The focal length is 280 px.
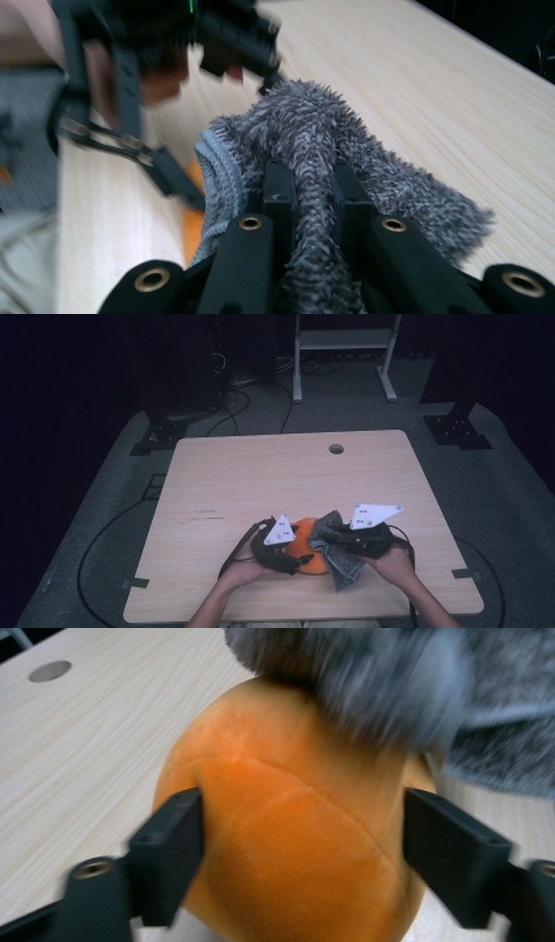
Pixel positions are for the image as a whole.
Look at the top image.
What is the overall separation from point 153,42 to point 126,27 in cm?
1.8

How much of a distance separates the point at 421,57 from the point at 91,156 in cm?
42.8

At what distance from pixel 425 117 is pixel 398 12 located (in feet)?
0.949

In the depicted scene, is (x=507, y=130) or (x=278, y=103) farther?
(x=507, y=130)

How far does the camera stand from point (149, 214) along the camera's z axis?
21.9 cm

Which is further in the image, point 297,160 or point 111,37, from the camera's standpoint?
point 111,37

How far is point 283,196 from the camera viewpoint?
0.077 metres

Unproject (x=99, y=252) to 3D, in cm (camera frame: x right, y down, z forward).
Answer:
(-12.5, 6.6, 19.8)

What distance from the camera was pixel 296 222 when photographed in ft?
0.267

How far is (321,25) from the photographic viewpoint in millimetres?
449

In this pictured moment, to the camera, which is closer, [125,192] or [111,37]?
[111,37]

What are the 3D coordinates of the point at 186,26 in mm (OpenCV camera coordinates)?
(-49, -71, 153)

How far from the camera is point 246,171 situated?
0.344ft

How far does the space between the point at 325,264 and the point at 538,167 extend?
0.315m

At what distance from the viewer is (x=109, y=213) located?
0.712 feet

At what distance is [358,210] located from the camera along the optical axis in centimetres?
7.5

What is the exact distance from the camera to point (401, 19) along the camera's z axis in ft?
1.580
